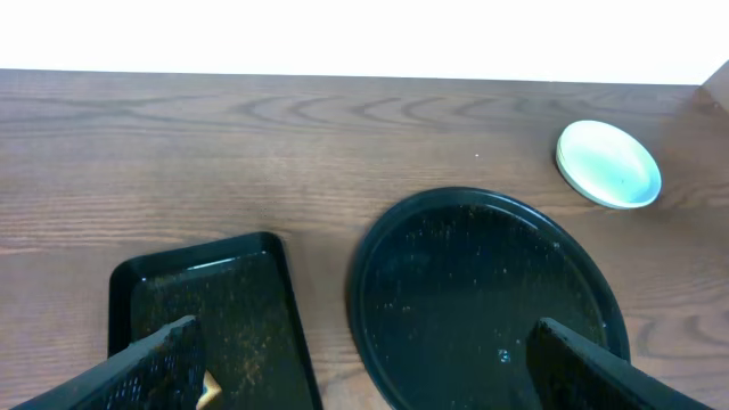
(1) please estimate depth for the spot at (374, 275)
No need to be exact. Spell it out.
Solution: Nineteen inches
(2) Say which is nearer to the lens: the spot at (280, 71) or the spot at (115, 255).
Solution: The spot at (115, 255)
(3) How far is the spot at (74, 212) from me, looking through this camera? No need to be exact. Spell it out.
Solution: Nineteen inches
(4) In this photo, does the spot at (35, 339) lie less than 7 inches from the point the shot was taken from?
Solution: No
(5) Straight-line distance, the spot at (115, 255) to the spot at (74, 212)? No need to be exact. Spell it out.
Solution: Four inches
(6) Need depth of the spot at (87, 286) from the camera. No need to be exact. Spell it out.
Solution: Seventeen inches
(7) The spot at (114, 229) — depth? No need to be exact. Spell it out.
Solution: Nineteen inches
